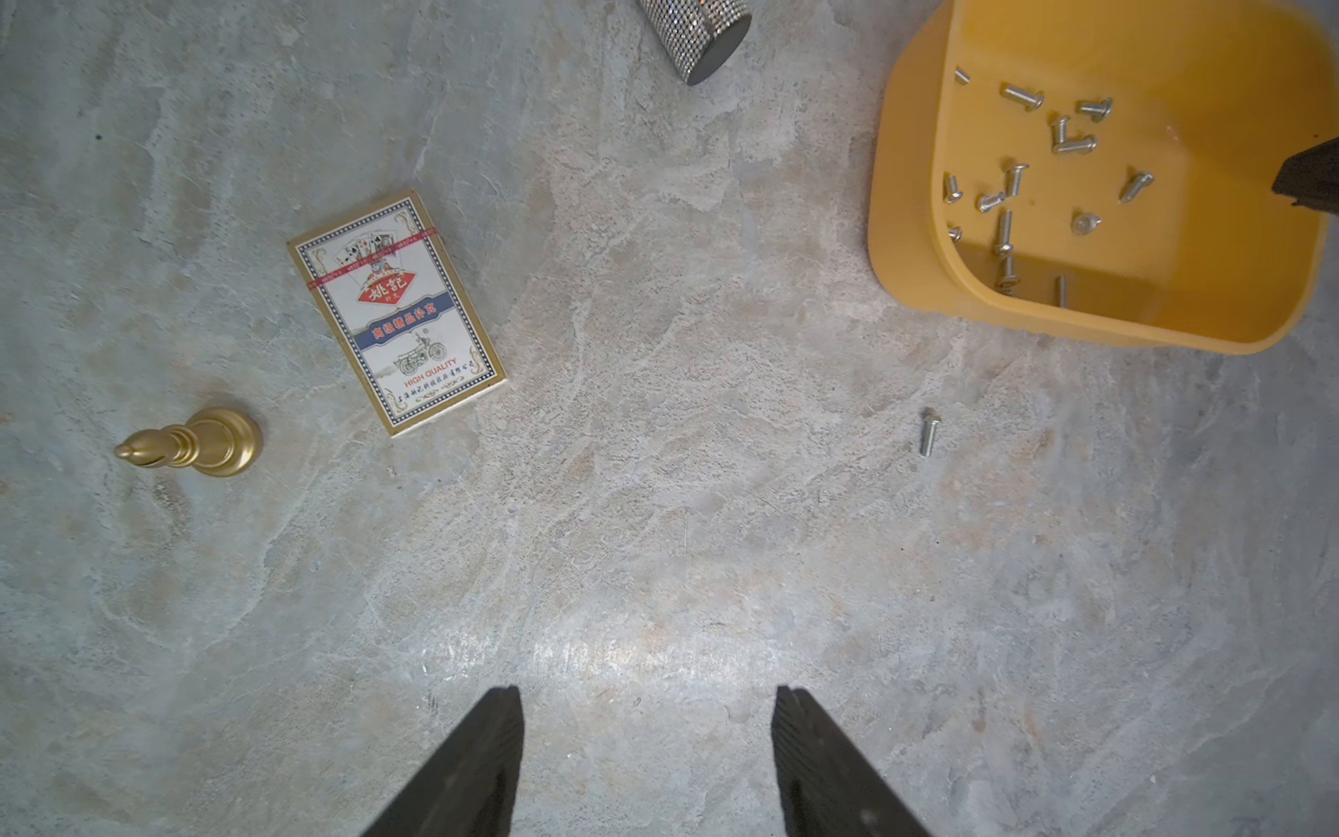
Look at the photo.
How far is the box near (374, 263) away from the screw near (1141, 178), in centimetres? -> Looks like 44.2 centimetres.
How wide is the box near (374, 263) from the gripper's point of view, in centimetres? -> About 5.6 centimetres, judging by the image.
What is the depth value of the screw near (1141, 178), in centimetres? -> It's roughly 29.3 centimetres from the lens.
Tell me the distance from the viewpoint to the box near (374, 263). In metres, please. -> Maybe 0.201 metres.
